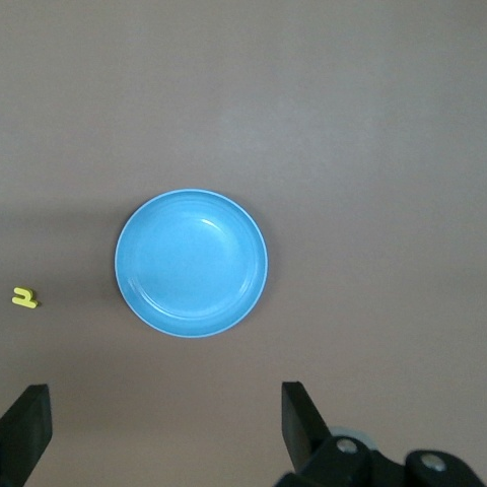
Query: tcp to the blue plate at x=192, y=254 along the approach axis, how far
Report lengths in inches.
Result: About 14.4 in along the axis.
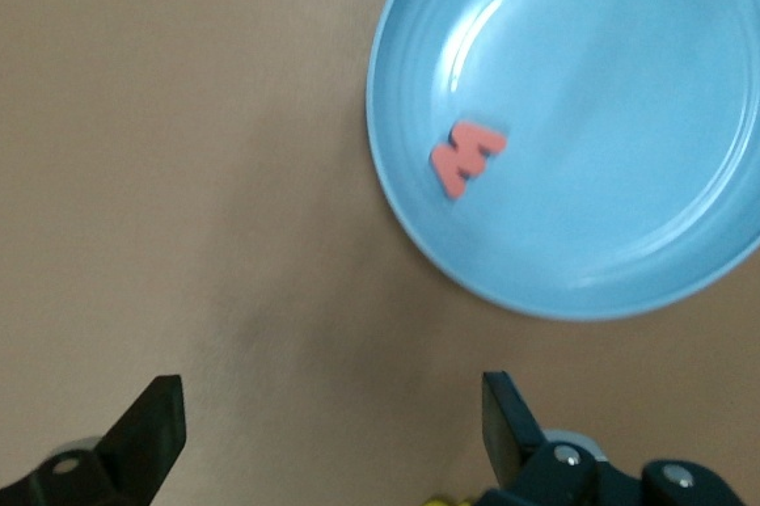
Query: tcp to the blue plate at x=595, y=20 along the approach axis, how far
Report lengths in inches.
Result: About 3.1 in along the axis.
